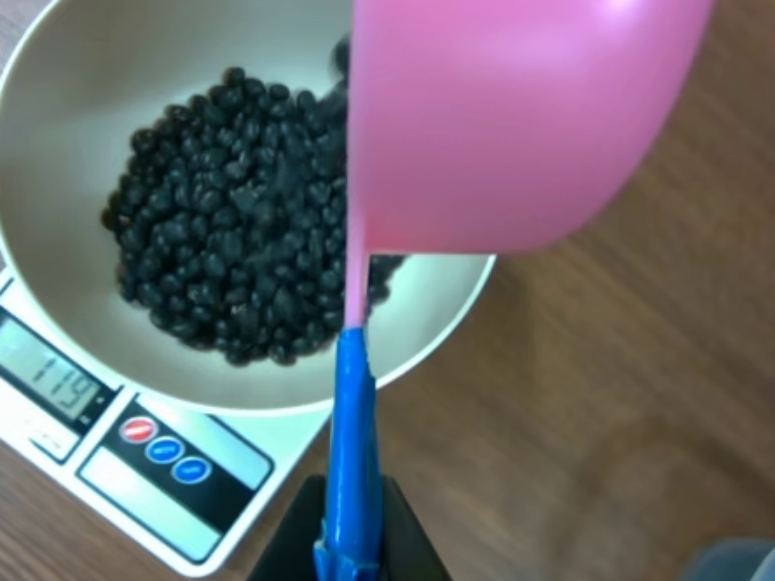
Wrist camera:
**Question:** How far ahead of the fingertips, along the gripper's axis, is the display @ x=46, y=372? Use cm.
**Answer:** Close to 13.3cm.

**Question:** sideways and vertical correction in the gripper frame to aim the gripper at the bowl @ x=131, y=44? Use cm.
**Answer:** To line the gripper up with the bowl @ x=131, y=44 in its own frame, it should move 8.3cm to the left and 6.9cm up.

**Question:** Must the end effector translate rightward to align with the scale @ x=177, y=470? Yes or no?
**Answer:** No.

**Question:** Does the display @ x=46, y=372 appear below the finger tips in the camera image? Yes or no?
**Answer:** No.

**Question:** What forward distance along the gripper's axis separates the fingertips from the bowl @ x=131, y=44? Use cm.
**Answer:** 15.6cm or so.

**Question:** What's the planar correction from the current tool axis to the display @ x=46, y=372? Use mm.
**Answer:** The alignment correction needed for the display @ x=46, y=372 in the gripper's frame is 132mm to the left and 59mm down.

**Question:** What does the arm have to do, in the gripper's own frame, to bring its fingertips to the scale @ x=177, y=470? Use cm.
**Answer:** In the end effector's own frame, reaching the scale @ x=177, y=470 takes a move of 7.5cm to the left, 9.6cm down and 11.6cm forward.

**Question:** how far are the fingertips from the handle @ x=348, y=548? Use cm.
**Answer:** Looks like 2.8cm.

